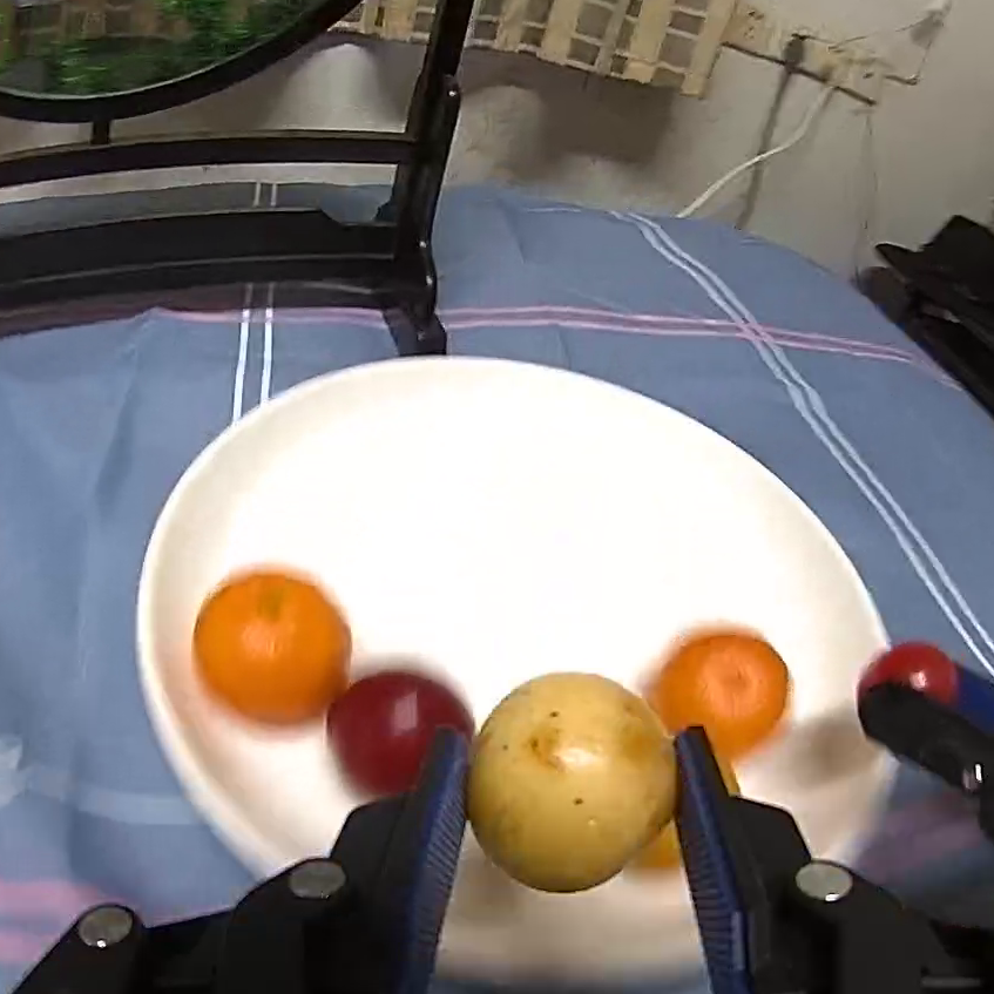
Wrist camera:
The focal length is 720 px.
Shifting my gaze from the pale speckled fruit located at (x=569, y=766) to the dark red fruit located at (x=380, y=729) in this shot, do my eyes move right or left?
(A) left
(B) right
(A)
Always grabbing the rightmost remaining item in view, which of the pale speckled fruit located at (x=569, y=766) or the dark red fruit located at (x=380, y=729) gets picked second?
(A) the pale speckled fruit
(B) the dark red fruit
(B)
